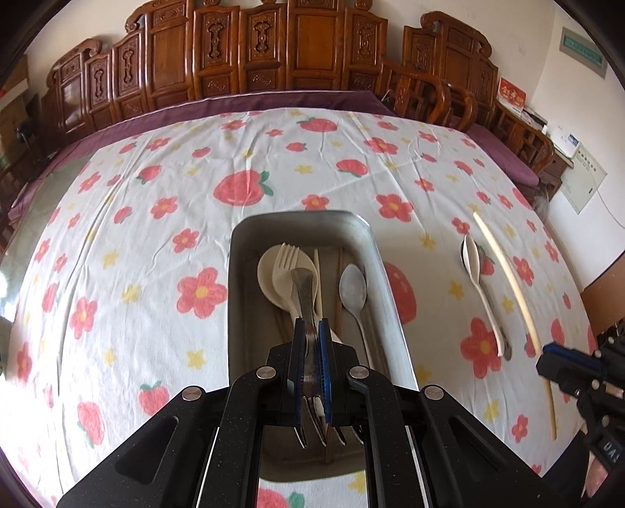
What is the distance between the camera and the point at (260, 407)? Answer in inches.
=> 2.7
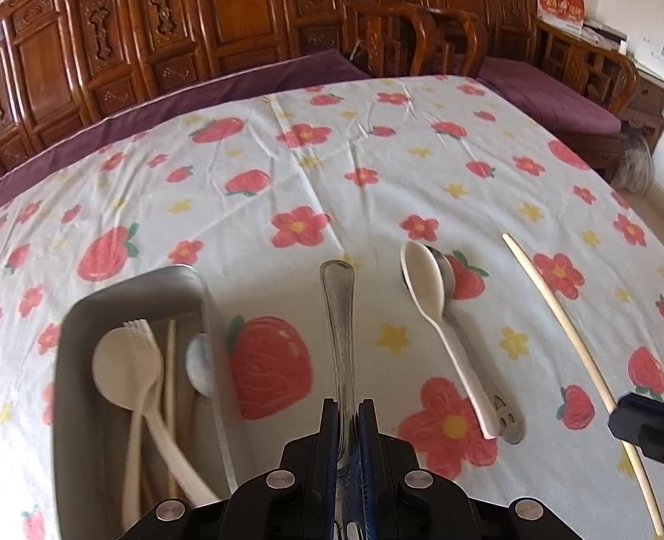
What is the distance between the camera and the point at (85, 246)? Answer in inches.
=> 13.3
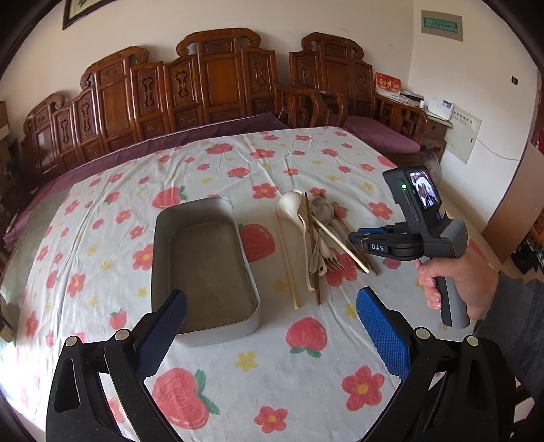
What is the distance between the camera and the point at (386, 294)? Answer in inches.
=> 10.2
